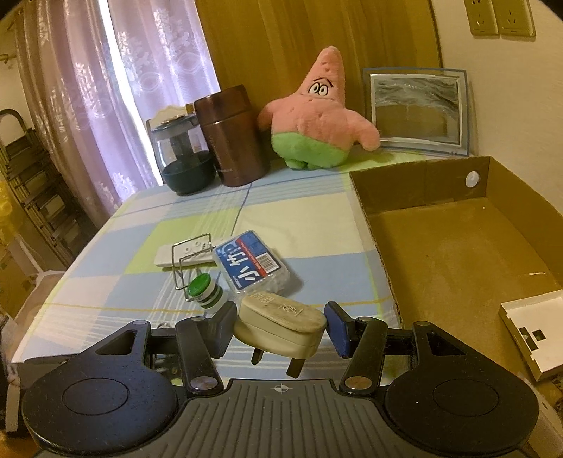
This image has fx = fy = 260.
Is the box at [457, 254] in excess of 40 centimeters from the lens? No.
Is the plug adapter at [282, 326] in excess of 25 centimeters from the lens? No.
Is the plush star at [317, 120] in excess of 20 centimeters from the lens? Yes.
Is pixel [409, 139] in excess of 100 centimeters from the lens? No.
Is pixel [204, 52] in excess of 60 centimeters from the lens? Yes.
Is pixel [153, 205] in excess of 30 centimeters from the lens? Yes.
